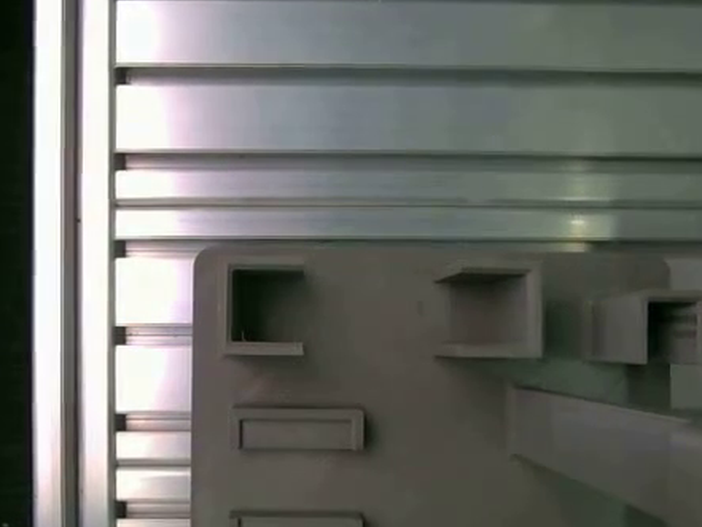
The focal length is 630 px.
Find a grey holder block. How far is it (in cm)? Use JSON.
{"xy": [495, 301], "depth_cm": 27.7}
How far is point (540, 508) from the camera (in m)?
0.285
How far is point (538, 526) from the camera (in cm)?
28.5
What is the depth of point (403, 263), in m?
0.285
